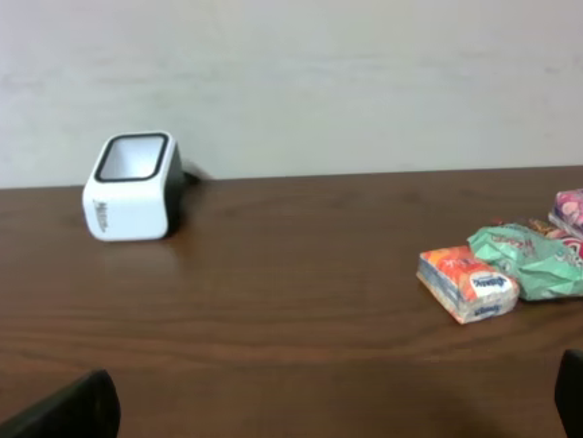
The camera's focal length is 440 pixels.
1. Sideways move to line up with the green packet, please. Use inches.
6.6 inches right.
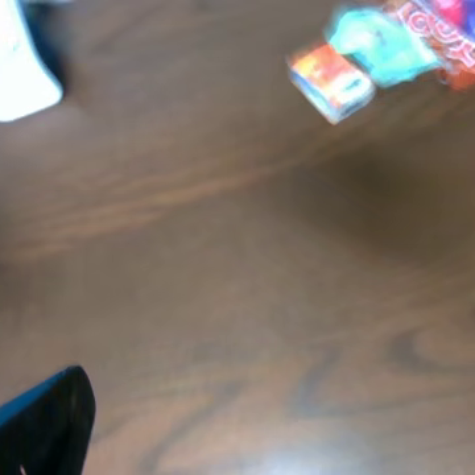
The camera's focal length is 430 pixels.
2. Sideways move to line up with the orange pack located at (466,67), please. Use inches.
6.4 inches right.
